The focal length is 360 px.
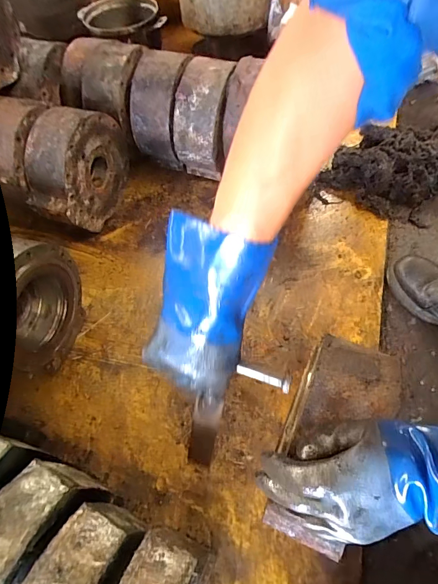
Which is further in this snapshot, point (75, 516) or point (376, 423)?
point (75, 516)

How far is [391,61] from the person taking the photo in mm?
207

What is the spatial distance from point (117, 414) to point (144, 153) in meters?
0.574

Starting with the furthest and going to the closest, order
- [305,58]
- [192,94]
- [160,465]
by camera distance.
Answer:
[192,94] → [160,465] → [305,58]

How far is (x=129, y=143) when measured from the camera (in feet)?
2.650

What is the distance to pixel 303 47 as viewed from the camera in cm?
22.9

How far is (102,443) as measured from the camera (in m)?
0.562

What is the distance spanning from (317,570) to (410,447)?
11.08 inches

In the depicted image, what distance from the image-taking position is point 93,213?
74.9 centimetres

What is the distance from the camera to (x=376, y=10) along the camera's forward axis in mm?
189

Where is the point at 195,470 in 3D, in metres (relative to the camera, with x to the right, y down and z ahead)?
(-0.036, 0.268, 0.536)

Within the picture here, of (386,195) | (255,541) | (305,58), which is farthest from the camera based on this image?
(386,195)

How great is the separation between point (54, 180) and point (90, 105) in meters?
0.203

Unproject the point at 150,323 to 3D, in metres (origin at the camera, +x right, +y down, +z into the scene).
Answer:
(-0.128, 0.060, 0.673)

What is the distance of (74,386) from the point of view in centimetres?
61.8

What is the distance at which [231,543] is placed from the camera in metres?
0.488

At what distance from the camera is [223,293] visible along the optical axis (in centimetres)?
31.8

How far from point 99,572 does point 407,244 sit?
2.425 feet

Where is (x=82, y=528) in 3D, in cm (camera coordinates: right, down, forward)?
(-13.7, 23.8, 36.0)

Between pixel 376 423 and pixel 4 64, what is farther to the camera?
pixel 4 64

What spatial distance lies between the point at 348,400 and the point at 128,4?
135.2 centimetres

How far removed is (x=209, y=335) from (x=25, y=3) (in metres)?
1.305

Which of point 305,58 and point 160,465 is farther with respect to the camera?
point 160,465
